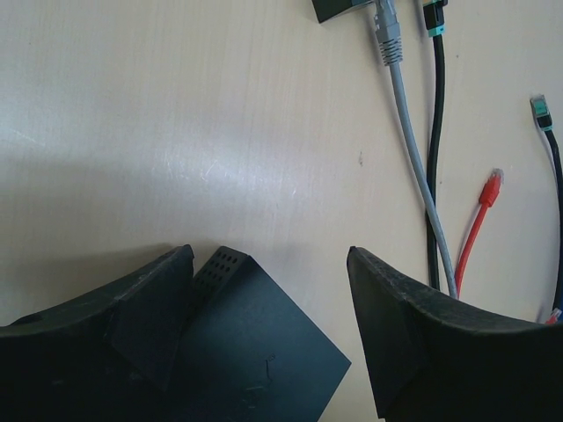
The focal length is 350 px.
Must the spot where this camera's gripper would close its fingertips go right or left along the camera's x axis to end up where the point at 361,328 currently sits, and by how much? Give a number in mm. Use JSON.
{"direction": "right", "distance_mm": 35}

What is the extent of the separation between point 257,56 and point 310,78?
0.04m

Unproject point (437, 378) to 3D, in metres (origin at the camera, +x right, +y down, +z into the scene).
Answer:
(0.030, 0.032, 0.067)

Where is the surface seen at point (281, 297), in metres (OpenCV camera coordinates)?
(-0.001, 0.038, 0.160)

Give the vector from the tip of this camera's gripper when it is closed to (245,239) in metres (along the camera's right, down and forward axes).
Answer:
(-0.013, -0.004, 0.024)

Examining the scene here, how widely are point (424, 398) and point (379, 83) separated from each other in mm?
198

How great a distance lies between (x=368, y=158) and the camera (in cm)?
22.4

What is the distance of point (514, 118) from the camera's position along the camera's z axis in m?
0.35

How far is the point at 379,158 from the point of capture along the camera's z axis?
0.23 m

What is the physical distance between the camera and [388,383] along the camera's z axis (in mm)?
98

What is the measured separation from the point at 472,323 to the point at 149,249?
123 millimetres

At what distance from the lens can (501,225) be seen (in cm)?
35.8

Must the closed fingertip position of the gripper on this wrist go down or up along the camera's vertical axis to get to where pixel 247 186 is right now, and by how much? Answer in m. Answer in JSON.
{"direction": "up", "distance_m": 0.031}

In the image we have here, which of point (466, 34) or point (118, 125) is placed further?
point (466, 34)

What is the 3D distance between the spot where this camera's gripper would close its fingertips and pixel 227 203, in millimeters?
35

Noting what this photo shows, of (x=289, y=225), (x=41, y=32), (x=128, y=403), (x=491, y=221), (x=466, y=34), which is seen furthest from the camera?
(x=491, y=221)

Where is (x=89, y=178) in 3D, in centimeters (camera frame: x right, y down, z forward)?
(-7.4, -1.4, 13.0)

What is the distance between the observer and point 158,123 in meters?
0.14

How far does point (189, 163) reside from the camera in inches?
6.02

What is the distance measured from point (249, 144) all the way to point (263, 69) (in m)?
0.04

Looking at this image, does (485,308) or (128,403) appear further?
(485,308)

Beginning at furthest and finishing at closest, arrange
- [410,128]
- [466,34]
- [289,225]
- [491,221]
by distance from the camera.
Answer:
[491,221] → [466,34] → [410,128] → [289,225]

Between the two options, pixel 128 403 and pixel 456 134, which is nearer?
pixel 128 403

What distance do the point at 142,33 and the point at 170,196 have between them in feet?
0.22

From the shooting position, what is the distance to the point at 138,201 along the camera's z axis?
0.14 meters

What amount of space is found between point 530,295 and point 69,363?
0.51 metres

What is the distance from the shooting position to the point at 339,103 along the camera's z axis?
204 millimetres
